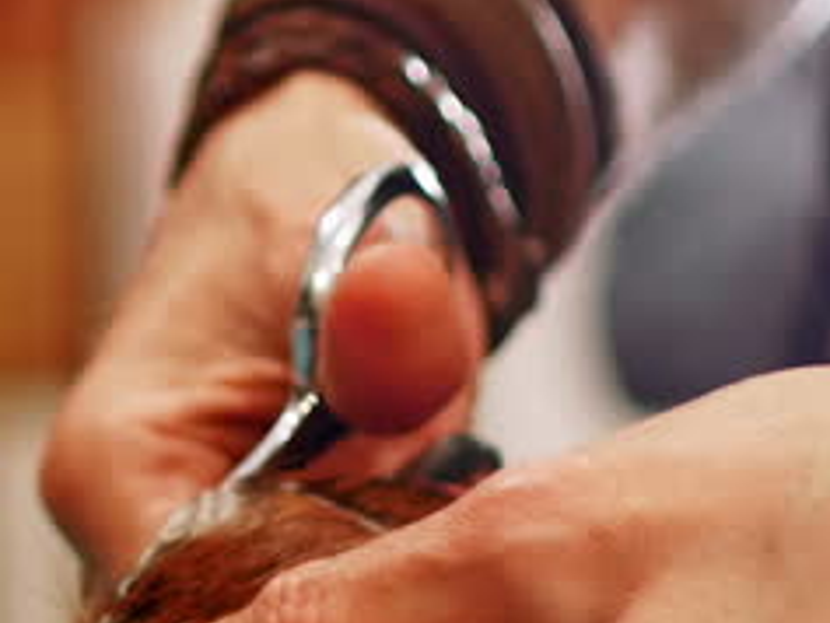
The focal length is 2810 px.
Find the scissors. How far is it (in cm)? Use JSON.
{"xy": [313, 299], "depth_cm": 52.9}
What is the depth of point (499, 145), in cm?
57.9
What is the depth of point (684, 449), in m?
0.449
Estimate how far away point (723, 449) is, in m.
0.448
